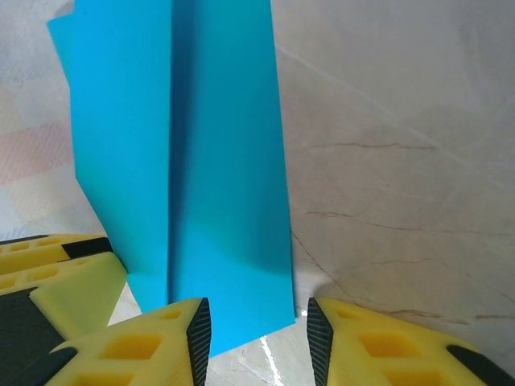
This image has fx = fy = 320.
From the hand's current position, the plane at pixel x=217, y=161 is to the left.
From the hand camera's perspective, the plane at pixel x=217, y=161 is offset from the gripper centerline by 41 mm up.
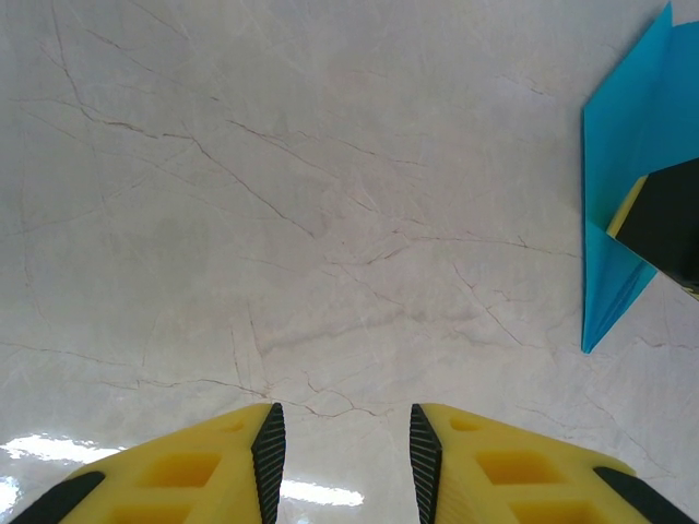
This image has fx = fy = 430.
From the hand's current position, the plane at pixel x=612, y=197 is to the right.
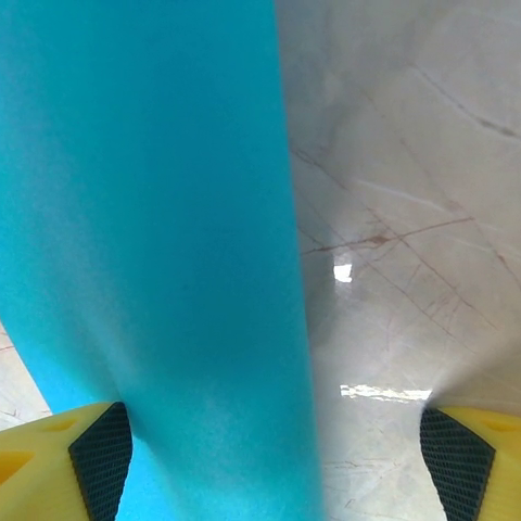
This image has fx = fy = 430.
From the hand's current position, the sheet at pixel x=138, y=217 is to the left.
